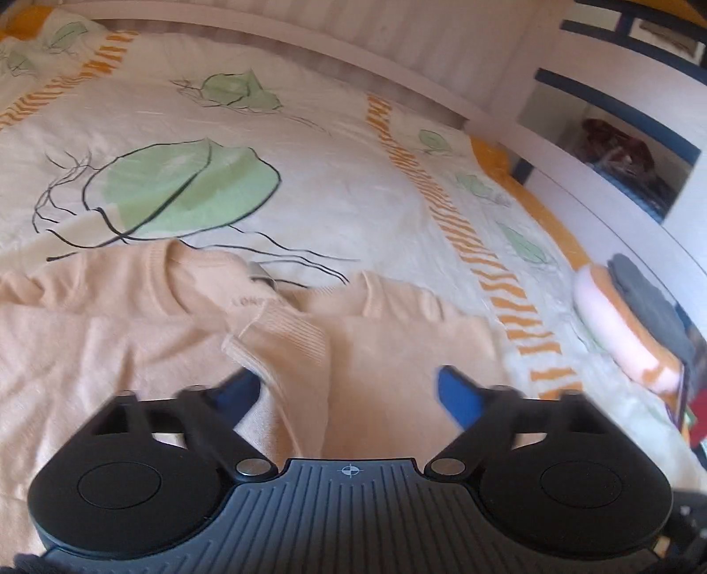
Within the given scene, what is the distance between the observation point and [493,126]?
1084mm

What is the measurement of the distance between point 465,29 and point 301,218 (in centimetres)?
115.9

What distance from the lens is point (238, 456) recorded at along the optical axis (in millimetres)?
64

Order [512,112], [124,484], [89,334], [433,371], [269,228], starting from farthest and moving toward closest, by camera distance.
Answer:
[512,112]
[269,228]
[433,371]
[89,334]
[124,484]

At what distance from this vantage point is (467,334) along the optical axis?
275mm

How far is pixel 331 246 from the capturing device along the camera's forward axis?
31.8 cm

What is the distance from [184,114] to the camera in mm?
475

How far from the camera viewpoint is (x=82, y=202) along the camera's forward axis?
0.772ft

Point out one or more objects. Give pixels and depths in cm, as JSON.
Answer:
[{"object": "collar", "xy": [207, 273], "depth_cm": 21.8}]

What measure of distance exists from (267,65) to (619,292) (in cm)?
100.5

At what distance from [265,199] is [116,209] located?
0.520 ft

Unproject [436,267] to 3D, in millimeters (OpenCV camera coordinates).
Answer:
(104, -33, 382)

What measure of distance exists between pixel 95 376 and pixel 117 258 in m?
0.104

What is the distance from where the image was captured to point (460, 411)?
112 millimetres

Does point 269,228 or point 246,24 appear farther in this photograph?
point 246,24

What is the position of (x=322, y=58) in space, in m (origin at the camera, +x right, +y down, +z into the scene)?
(-0.088, -0.775, 0.873)

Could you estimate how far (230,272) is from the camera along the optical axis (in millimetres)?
217

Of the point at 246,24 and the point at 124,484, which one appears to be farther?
the point at 246,24
